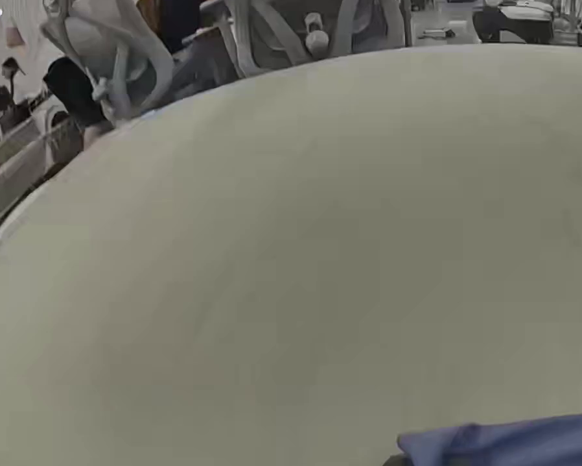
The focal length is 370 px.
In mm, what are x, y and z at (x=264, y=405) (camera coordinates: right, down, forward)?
(-14, 67, 138)

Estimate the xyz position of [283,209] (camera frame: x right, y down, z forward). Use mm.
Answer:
(-5, -16, 255)

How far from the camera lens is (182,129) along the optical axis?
0.60 meters

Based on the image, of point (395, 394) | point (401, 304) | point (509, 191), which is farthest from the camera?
point (509, 191)

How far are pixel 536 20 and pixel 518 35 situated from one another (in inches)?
8.63

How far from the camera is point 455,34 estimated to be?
3260 millimetres

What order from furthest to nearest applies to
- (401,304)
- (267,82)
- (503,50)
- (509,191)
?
(267,82) > (503,50) > (509,191) > (401,304)

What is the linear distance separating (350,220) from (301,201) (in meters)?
0.05

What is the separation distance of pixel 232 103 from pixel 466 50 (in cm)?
40.4

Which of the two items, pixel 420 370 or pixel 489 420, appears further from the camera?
pixel 420 370

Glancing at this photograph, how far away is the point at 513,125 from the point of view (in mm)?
265

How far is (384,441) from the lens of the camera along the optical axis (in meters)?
0.11

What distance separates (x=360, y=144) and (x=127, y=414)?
256mm

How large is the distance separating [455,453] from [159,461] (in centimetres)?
12.1

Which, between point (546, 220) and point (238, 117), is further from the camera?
point (238, 117)

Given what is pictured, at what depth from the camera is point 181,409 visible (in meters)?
0.15

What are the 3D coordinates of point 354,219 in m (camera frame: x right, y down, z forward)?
(0.037, -0.008, 0.217)

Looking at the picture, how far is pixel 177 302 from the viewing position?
21.6cm

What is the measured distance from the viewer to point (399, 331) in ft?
0.47

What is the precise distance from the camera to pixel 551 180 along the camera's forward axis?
189 millimetres

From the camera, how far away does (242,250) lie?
9.17 inches

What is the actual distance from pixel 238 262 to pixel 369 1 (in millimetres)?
939

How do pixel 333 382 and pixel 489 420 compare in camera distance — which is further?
pixel 333 382
